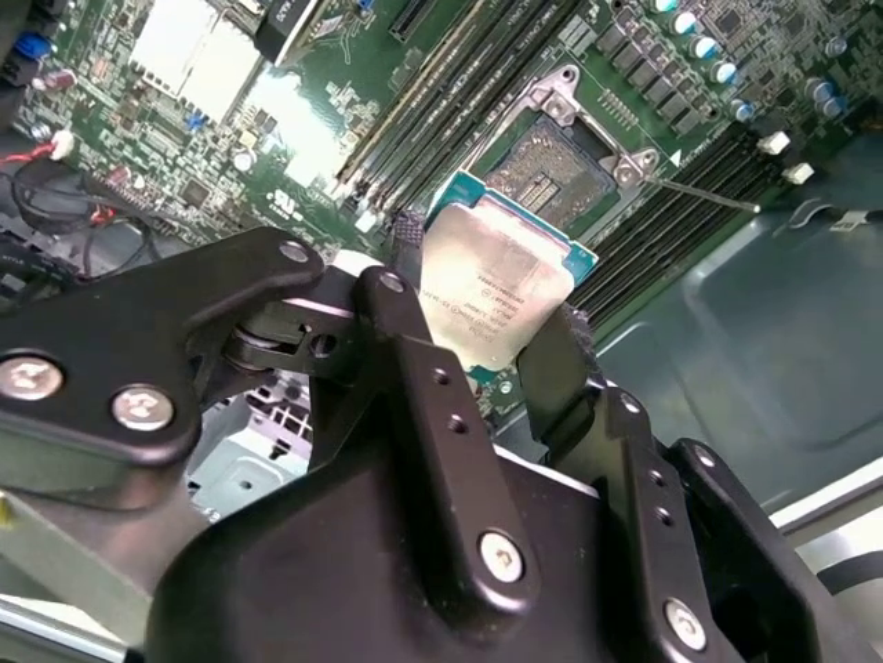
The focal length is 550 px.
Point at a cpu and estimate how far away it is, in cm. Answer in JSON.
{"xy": [504, 282], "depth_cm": 14.6}
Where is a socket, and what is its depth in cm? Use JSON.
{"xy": [552, 159], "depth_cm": 25.9}
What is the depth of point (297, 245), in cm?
10.7
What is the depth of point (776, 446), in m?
0.197
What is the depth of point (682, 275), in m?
0.293
